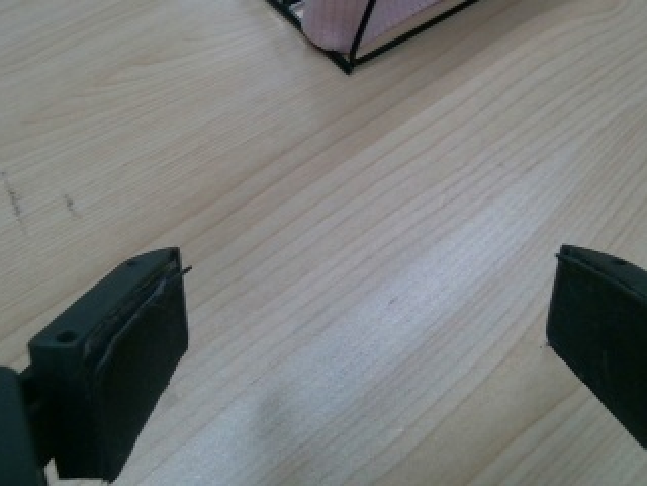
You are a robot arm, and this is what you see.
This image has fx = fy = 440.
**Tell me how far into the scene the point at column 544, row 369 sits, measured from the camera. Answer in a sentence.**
The point at column 544, row 369 appears at a camera distance of 5.9 inches.

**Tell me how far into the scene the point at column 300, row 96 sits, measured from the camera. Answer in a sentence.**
The point at column 300, row 96 appears at a camera distance of 8.5 inches.

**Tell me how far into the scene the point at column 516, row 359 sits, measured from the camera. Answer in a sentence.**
The point at column 516, row 359 appears at a camera distance of 6.0 inches.

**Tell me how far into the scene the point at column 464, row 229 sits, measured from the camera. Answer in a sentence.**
The point at column 464, row 229 appears at a camera distance of 6.9 inches.

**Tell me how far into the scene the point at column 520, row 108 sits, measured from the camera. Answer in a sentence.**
The point at column 520, row 108 appears at a camera distance of 8.0 inches.

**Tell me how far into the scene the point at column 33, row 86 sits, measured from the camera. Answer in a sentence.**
The point at column 33, row 86 appears at a camera distance of 9.1 inches.

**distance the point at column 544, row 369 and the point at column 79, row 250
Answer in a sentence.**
A string stretched from the point at column 544, row 369 to the point at column 79, row 250 would measure 7.3 inches.

